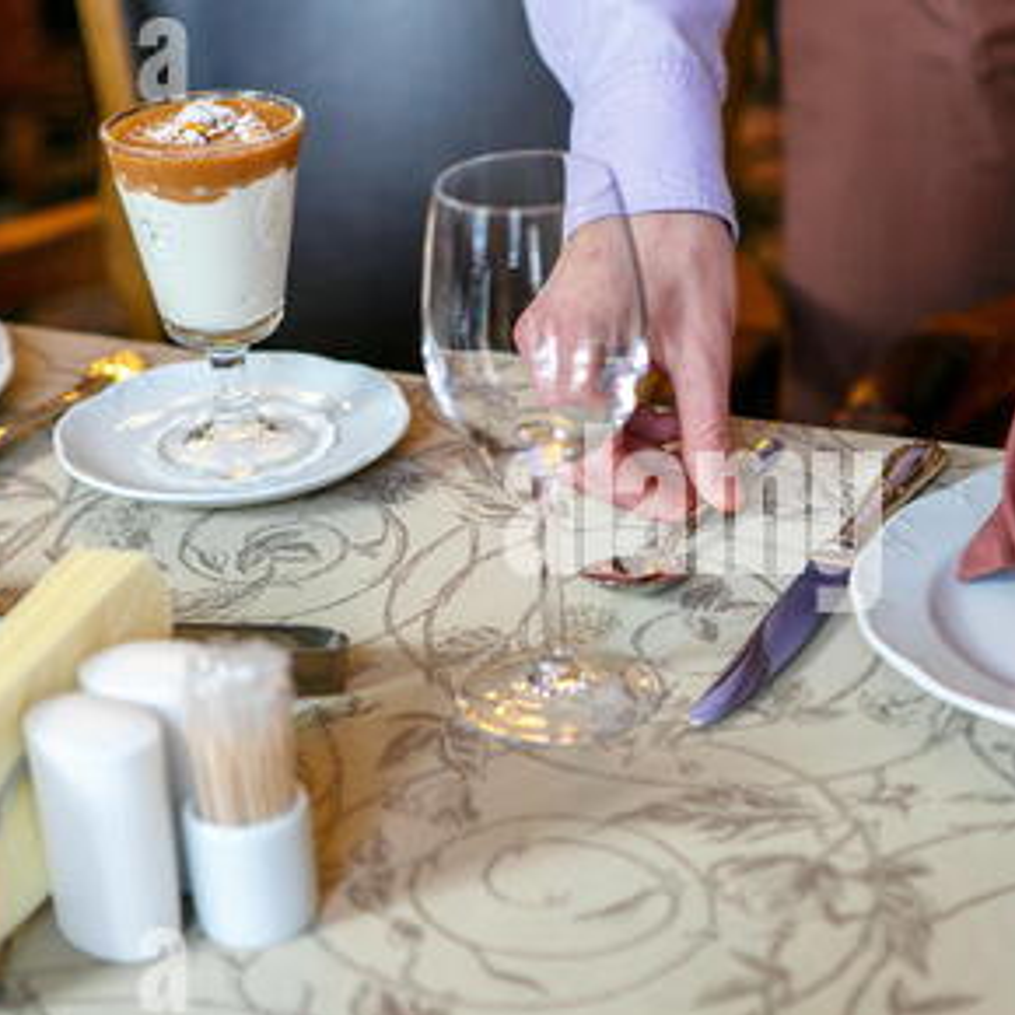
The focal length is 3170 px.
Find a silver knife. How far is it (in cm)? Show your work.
Pixel: (817, 586)
Edge pixels: (701, 726), (932, 442)
Span in pixels = sqrt((932 - 701)**2 + (726 - 442)**2) = 366 px
Physical span ~ 12.6 cm
Depth = focal length * physical span / span in pixels = 3170 * 12.6 / 366 = 109.1 cm
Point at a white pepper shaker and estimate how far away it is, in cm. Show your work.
Pixel: (106, 824)
Edge pixels: (78, 694), (131, 960)
Span in pixels = sqrt((131 - 78)**2 + (960 - 694)**2) = 271 px
Physical span ~ 7.8 cm
Depth = focal length * physical span / span in pixels = 3170 * 7.8 / 271 = 91.2 cm
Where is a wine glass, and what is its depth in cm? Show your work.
Pixel: (537, 397)
Edge pixels: (523, 152), (565, 740)
Span in pixels = sqrt((565 - 523)**2 + (740 - 152)**2) = 589 px
Physical span ~ 18.9 cm
Depth = focal length * physical span / span in pixels = 3170 * 18.9 / 589 = 101.7 cm
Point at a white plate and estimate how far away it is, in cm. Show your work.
Pixel: (295, 376)
Edge pixels: (54, 449), (407, 411)
Span in pixels = sqrt((407 - 54)**2 + (449 - 411)**2) = 355 px
Physical span ~ 14.1 cm
Depth = focal length * physical span / span in pixels = 3170 * 14.1 / 355 = 125.9 cm
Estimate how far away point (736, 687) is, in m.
1.041
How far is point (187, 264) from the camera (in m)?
1.204
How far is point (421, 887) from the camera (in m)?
0.957
